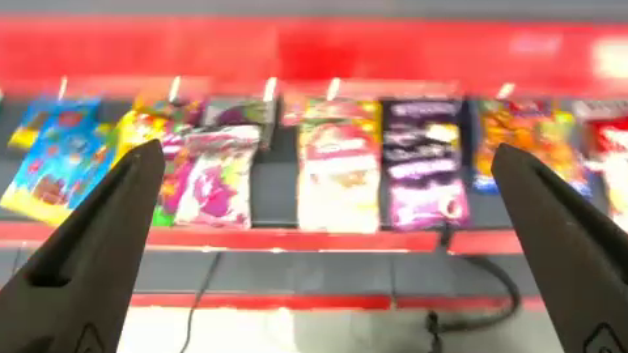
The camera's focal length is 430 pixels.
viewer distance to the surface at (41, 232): 23.1 inches.
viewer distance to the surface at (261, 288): 37.4 inches.
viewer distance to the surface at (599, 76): 9.7 inches.
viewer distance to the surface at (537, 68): 9.5 inches.
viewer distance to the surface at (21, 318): 2.7 inches.
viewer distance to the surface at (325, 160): 24.1 inches.
